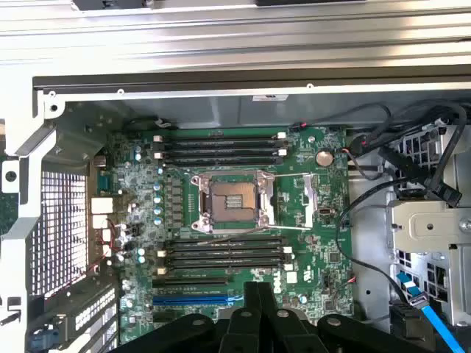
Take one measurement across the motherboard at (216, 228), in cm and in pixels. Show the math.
Physical size ~ 27.5 cm
Opposite edges: (115, 238), (338, 216)
Size in pixels = sqrt((338 - 115)**2 + (238 - 216)**2) = 224 px
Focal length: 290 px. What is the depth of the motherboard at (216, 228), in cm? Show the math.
Distance = focal length * physical size / size in pixels = 290 * 27.5 / 224 = 35.6 cm
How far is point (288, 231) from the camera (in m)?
0.356
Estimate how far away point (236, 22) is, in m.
0.380
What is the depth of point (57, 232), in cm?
26.5
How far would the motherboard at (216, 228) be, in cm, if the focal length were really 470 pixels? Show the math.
Distance = focal length * physical size / size in pixels = 470 * 27.5 / 224 = 57.7 cm
